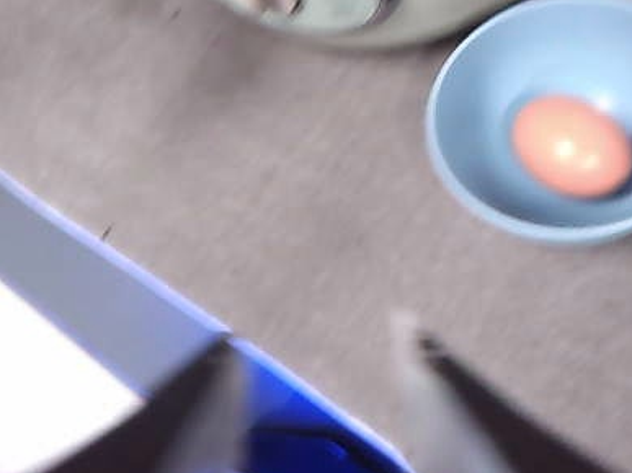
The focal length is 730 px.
The camera sees point <53, 147> at a depth of 19 inches.
Comparing point <338, 250> and point <141, 126>, the more distant object is point <141, 126>.
When point <110, 229> and point <505, 320> are compared by camera distance, the farther is point <110, 229>.
From the look of it, point <458, 251> is 14 inches from the camera.
The camera sees point <510, 384> at a depth of 13 inches.
